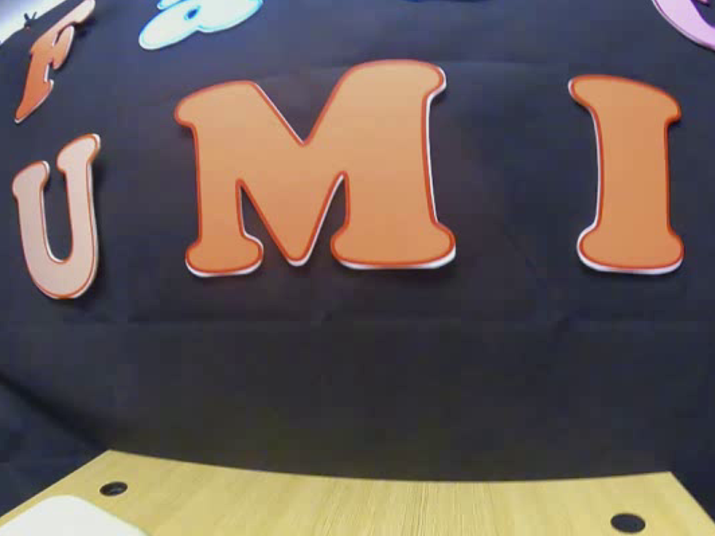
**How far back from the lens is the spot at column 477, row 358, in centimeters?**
I'd say 52.6 centimeters.

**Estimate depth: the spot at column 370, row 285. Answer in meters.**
The camera is 0.531 meters from the spot at column 370, row 285.

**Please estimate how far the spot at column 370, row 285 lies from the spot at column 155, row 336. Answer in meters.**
The distance is about 0.349 meters.

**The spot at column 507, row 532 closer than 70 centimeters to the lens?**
yep

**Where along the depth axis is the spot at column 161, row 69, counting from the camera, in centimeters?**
About 56.1 centimeters from the camera.

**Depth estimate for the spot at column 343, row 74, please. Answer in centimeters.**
The camera is 50.1 centimeters from the spot at column 343, row 74.

